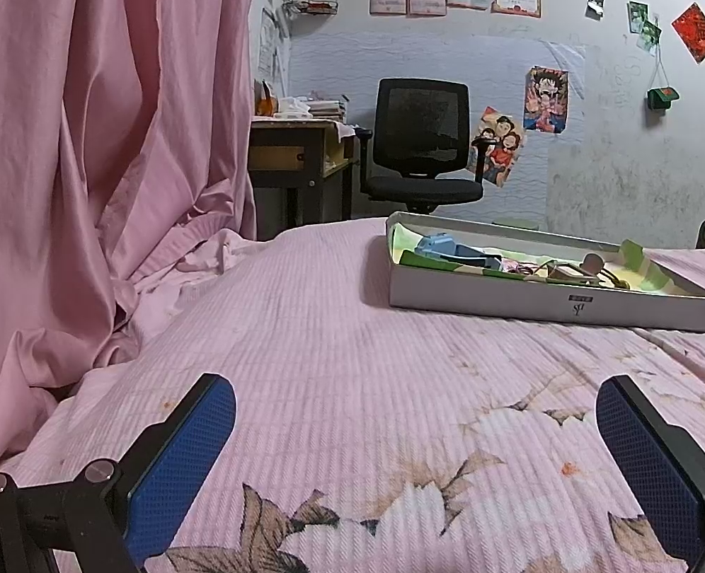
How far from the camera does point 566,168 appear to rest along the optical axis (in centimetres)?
211.7

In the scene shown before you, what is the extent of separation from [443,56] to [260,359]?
2.205 meters

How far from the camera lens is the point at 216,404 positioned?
0.353ft

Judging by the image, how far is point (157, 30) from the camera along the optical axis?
0.477 meters

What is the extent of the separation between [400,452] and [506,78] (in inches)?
90.94

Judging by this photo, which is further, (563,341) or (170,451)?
(563,341)

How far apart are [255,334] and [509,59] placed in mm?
2264

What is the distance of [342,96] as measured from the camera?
2.113 meters

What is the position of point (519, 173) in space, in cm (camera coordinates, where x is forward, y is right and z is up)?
(216.0, 88.7, 60.4)

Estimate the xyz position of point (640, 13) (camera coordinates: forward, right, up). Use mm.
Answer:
(1764, 1649, 1607)

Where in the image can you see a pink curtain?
[35,80]

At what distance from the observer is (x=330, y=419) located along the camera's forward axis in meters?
0.196

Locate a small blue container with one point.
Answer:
[442,248]

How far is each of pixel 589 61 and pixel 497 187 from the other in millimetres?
924

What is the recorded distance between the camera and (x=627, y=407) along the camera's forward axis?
0.268 ft

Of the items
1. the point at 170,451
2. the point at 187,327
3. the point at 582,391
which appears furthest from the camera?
the point at 187,327

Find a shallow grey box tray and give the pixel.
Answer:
(551, 303)

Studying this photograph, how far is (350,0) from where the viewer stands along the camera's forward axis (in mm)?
1950

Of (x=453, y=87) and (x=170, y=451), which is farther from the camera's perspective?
(x=453, y=87)

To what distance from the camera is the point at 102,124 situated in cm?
47.2
